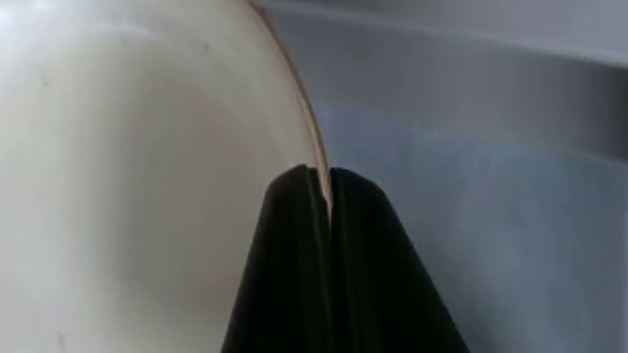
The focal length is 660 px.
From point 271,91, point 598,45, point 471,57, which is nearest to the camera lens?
point 271,91

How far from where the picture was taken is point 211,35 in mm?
155

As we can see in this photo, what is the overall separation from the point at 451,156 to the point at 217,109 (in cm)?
65.0

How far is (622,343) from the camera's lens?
0.724 metres

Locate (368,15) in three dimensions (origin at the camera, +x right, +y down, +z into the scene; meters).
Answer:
(0.032, -0.096, 0.403)

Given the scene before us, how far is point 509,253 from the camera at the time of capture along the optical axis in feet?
2.491

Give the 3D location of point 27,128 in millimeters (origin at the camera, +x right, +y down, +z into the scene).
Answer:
(-76, -13, 173)

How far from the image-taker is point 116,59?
16.7cm

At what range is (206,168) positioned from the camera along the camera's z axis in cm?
16.1

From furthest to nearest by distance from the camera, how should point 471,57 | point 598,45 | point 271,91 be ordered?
point 471,57
point 598,45
point 271,91

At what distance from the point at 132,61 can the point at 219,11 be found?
0.031 metres

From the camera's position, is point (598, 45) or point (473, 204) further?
point (473, 204)

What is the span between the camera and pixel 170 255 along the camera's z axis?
16.5 centimetres

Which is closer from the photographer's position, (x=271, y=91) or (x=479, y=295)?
(x=271, y=91)

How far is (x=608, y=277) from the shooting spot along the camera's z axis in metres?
0.734

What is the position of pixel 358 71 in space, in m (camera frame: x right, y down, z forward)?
(0.043, -0.105, 0.675)

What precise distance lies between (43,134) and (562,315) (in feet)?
2.244

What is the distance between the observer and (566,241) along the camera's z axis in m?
0.748

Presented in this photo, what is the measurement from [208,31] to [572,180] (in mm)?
674

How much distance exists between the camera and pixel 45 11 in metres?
0.167

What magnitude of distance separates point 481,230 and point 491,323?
0.346ft

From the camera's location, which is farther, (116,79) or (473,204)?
(473,204)

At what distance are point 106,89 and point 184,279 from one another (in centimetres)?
5.3
